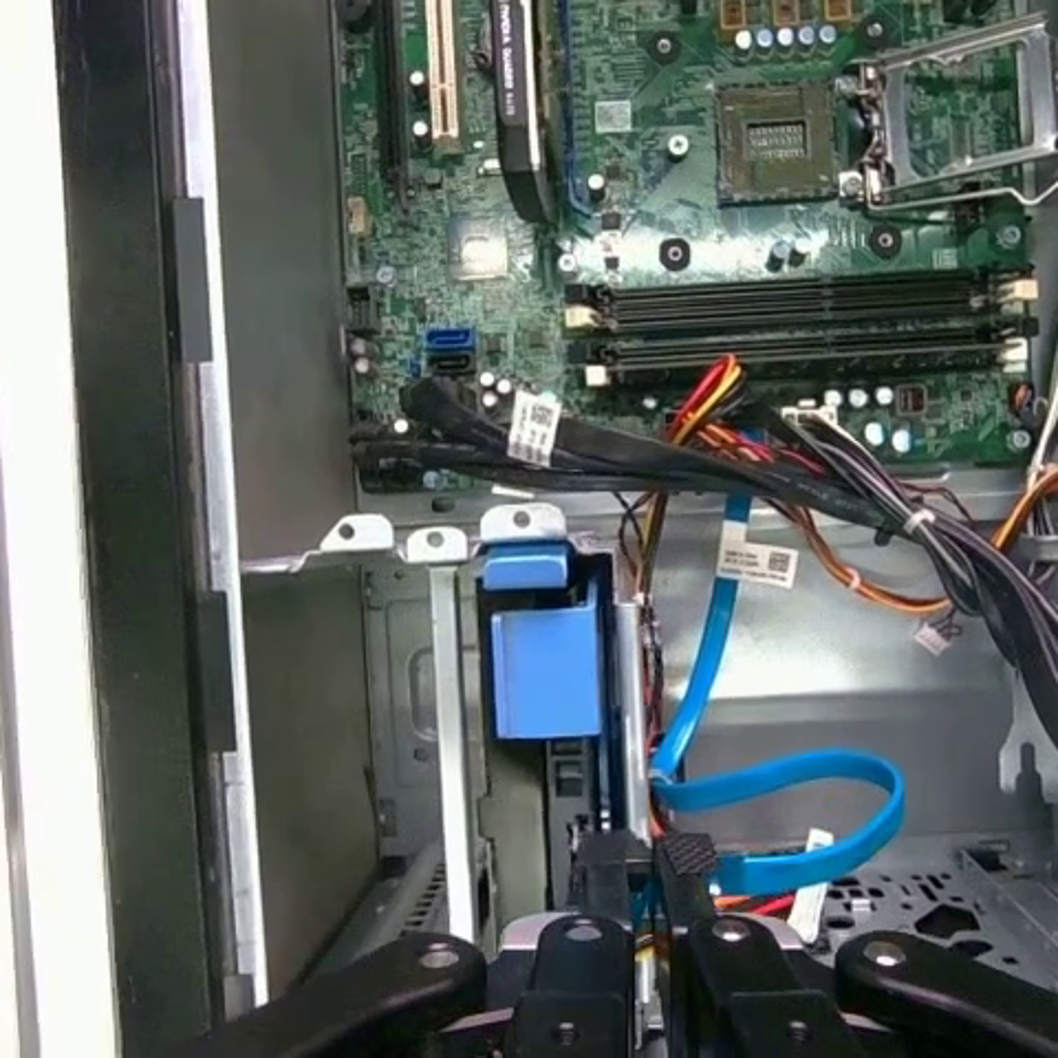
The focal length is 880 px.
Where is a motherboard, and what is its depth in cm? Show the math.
Pixel: (607, 197)
Edge pixels: (347, 234), (1028, 234)
Apparent size = 1028 - 347 = 681 px
Physical size ≈ 24.2 cm
Depth = focal length * physical size / apparent size = 880 * 24.2 / 681 = 31.3 cm
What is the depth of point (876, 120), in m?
0.303
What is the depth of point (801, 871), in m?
0.167
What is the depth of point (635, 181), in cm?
31.4
